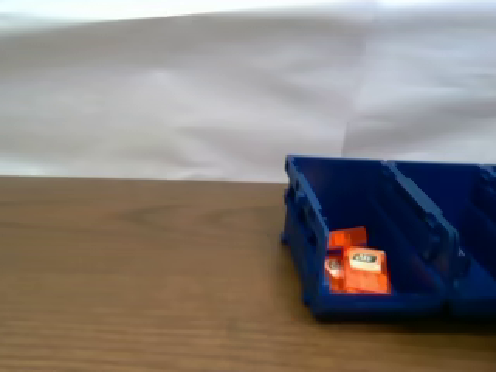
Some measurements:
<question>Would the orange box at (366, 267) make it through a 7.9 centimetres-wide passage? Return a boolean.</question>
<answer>True</answer>
